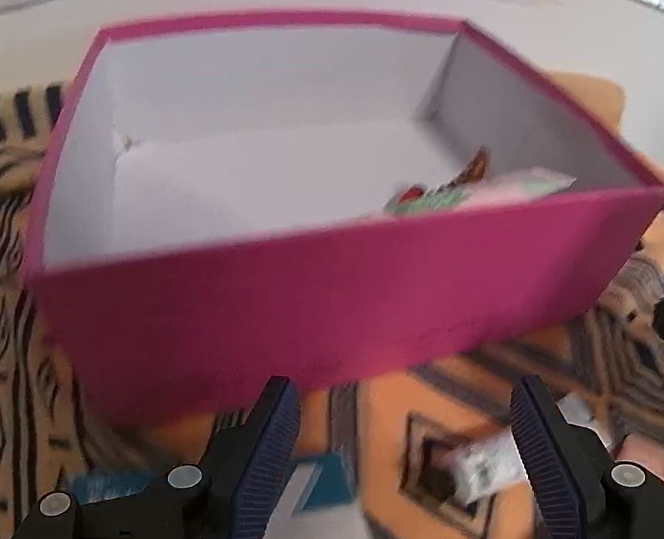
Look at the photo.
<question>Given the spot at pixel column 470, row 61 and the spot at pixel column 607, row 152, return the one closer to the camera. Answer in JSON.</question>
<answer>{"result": "spot at pixel column 607, row 152"}</answer>
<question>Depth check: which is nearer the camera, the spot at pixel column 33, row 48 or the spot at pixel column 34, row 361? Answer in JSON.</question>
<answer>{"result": "spot at pixel column 34, row 361"}</answer>
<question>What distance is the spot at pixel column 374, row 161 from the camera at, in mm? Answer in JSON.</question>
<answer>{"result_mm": 357}</answer>
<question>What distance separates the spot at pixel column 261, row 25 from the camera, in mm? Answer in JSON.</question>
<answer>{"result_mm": 305}</answer>
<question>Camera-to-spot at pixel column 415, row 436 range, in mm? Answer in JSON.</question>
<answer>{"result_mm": 206}</answer>
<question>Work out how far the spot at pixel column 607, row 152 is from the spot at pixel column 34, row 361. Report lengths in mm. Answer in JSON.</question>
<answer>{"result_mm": 343}</answer>
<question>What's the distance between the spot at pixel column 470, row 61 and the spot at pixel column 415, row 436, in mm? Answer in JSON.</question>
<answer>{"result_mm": 293}</answer>
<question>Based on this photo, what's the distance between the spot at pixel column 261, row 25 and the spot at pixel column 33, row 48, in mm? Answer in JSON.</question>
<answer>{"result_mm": 199}</answer>
